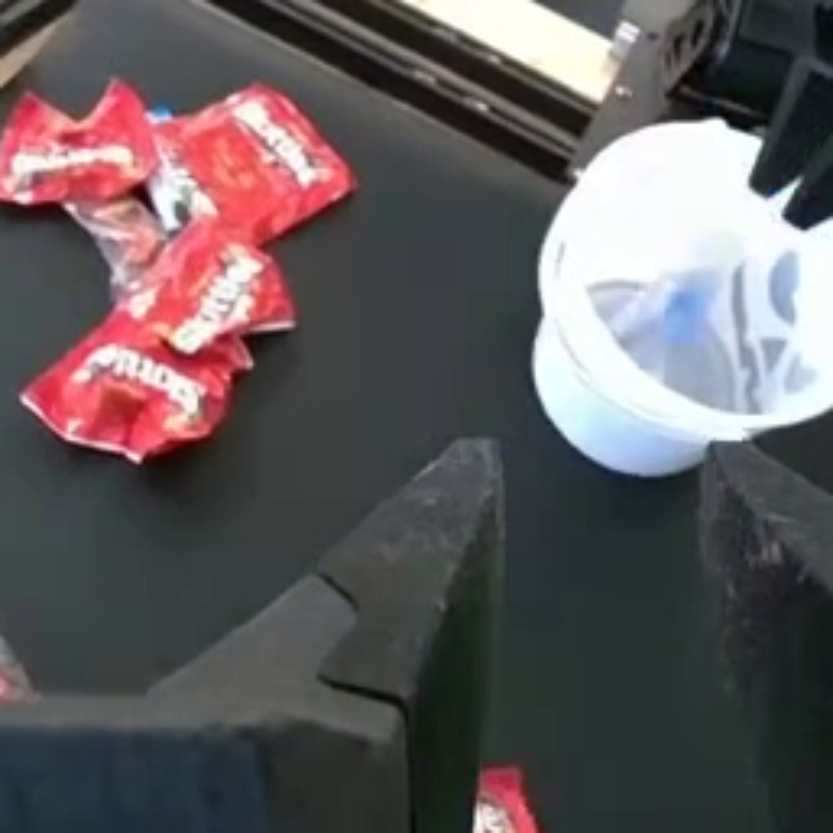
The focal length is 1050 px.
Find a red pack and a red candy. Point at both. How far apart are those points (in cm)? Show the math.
Red pack: pixel (66, 160), depth: about 50.6 cm
Red candy: pixel (244, 147), depth: about 55.0 cm
Gap across the image: about 7.6 cm
Depth gap = 55.0 - 50.6 = 4.4 cm
Distance = sqrt(gap across the image^2 + depth gap^2) = sqrt(7.6^2 + 4.4^2) = 8.8 cm
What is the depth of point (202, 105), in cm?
57.1
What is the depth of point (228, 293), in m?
0.485
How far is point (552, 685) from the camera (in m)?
0.432
